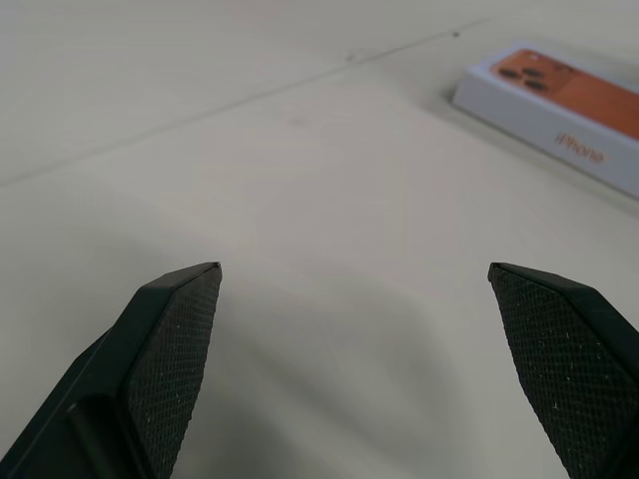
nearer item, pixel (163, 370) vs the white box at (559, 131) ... Pixel (163, 370)
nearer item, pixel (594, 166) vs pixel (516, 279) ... Pixel (516, 279)
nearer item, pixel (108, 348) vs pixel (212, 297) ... Pixel (108, 348)
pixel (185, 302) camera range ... 3 inches
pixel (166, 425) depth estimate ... 3 inches
